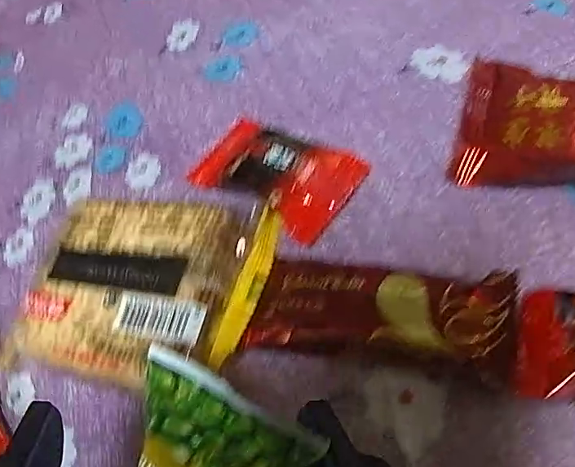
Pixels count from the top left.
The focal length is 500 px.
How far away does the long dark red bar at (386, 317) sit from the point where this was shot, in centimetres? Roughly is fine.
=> 14 cm from the camera.
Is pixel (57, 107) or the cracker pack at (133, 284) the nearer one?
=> The cracker pack at (133, 284) is in front.
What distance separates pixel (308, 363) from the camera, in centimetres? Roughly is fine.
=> It's about 15 cm away.
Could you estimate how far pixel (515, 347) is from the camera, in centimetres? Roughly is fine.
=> The depth is 12 cm.
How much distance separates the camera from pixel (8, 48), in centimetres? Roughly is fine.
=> I'd say 37 cm.
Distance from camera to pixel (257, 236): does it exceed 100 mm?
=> Yep.
